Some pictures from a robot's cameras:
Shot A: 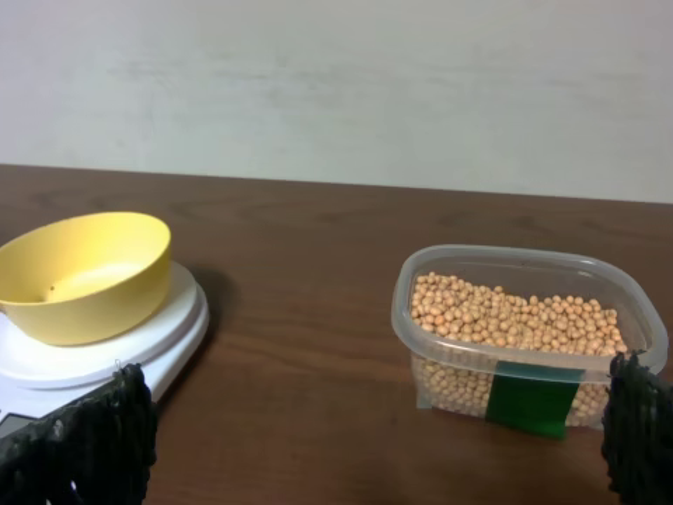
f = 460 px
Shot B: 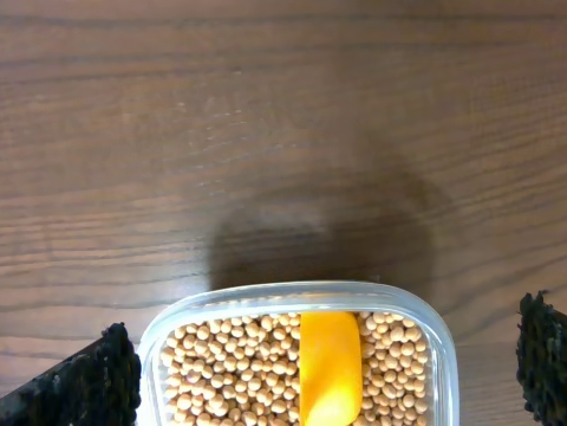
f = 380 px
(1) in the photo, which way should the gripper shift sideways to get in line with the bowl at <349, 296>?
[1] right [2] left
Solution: [1] right
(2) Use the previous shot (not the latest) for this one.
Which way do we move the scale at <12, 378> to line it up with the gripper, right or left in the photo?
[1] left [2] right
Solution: [2] right
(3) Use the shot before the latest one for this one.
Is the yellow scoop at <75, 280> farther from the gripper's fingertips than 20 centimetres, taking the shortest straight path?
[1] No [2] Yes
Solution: [2] Yes
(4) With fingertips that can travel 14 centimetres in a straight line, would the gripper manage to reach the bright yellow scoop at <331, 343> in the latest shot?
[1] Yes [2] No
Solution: [1] Yes
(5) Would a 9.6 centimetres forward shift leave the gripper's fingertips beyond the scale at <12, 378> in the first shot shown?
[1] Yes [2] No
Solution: [2] No
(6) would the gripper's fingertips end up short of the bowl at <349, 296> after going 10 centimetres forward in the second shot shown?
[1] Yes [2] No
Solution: [2] No
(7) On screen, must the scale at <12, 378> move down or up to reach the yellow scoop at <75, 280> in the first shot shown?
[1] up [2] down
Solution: [1] up
